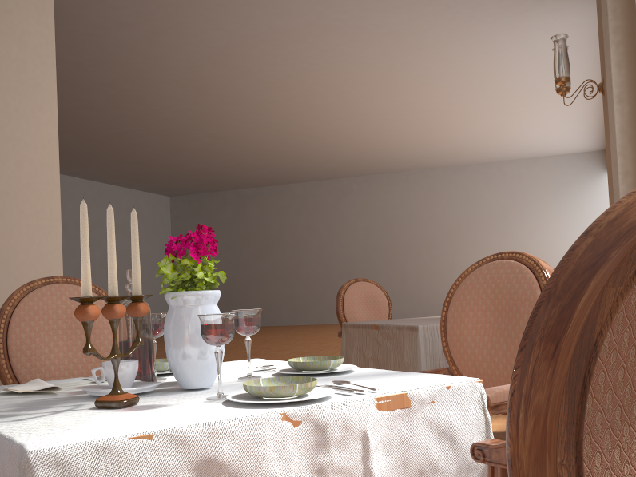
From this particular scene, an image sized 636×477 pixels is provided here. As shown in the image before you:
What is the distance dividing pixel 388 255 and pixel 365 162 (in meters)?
2.89

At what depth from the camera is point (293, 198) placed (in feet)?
65.8

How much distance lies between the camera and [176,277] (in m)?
1.24

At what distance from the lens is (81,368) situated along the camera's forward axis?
2.04 metres

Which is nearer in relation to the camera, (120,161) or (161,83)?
(161,83)

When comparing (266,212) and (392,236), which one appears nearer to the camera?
(392,236)

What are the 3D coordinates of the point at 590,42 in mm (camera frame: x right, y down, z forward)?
(3609, -2593, 9538)

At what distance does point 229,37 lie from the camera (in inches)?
342

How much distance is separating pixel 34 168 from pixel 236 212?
15.3 meters

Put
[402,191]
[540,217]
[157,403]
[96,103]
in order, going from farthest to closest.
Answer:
[402,191] > [540,217] > [96,103] > [157,403]

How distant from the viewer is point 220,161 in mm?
16408

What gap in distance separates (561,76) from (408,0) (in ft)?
13.7

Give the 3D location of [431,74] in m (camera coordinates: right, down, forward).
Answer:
(1.67, -2.42, 10.59)

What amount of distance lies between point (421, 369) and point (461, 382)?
197 cm

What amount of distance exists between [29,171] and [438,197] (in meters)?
14.4

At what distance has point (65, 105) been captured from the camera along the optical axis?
11.2 meters

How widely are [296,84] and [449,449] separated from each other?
9934 mm

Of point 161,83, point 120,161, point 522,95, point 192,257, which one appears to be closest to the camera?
point 192,257

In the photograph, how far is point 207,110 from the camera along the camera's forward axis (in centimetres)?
1195

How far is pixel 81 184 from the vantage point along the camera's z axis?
1767 centimetres

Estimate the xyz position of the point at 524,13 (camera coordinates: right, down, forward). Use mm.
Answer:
(2410, -2627, 8400)

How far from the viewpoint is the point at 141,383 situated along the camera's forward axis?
1271mm

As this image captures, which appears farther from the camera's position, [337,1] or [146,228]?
[146,228]
